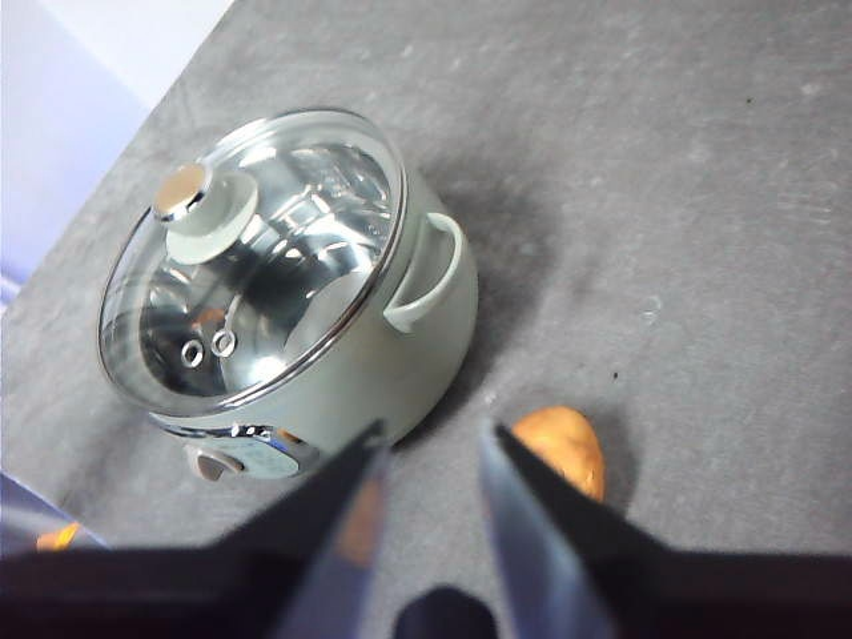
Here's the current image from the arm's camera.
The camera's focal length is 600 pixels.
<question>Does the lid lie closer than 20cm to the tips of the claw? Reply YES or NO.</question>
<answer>NO</answer>
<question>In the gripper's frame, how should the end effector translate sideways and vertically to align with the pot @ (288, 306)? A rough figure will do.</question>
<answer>Left: 13cm and down: 10cm</answer>
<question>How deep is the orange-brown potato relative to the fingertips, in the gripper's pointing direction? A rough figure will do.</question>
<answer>17cm</answer>
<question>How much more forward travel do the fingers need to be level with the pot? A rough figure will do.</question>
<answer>37cm</answer>
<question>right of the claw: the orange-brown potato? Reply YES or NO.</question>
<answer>YES</answer>
